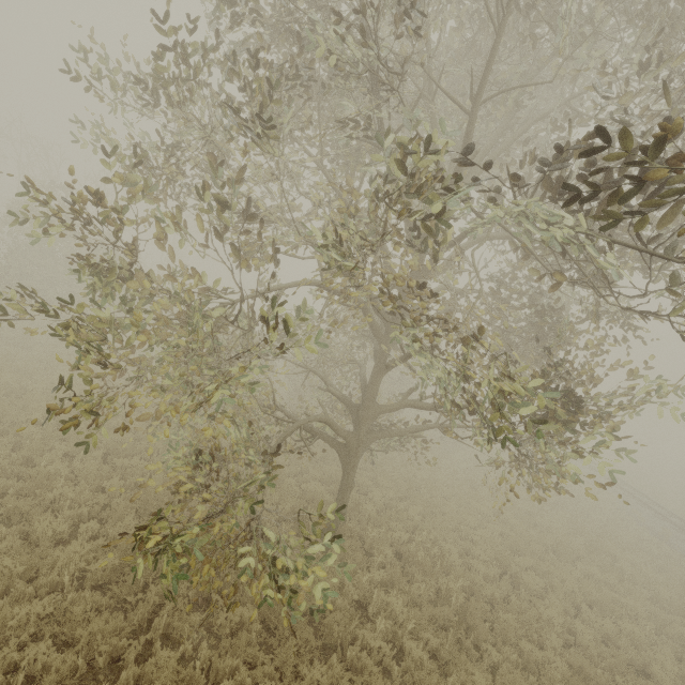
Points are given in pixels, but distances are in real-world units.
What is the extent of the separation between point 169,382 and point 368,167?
16.0 ft

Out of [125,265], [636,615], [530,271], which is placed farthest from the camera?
[636,615]

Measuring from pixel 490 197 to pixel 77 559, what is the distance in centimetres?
928

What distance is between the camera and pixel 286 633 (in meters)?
6.53

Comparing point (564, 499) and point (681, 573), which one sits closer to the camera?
point (681, 573)

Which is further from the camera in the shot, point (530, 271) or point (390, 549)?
point (390, 549)

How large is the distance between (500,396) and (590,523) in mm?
16869

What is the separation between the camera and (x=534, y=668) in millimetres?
7754

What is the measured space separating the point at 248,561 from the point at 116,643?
297 centimetres

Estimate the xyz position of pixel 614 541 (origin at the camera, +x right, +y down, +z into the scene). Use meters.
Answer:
(12.58, 9.17, 15.82)

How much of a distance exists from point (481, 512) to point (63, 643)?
1350 cm

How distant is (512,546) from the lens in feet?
40.9

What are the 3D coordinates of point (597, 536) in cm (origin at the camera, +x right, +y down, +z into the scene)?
(1163, 885, 1560)

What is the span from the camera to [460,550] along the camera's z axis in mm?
11367

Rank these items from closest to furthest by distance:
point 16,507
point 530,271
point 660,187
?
point 660,187
point 530,271
point 16,507

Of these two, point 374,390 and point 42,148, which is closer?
point 374,390

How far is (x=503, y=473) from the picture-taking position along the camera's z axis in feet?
26.7

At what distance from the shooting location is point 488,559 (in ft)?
35.6

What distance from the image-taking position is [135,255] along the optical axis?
16.4ft

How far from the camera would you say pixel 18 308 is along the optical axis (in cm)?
525

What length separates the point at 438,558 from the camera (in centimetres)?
994

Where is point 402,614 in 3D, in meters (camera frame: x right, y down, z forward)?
(1.34, 6.03, 7.58)

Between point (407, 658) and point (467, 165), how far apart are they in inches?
356
